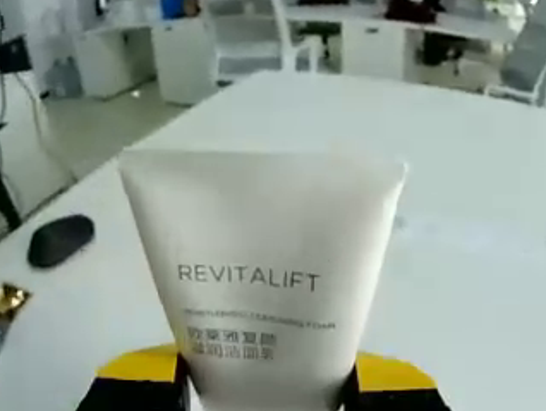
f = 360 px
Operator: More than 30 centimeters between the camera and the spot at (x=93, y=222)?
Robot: yep
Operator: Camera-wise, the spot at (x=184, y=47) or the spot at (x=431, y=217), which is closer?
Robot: the spot at (x=431, y=217)
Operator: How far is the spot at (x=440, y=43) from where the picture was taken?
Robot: 236.7 centimeters
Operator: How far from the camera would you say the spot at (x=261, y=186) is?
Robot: 6.8 centimeters
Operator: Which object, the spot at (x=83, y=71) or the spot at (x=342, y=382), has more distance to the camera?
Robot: the spot at (x=83, y=71)
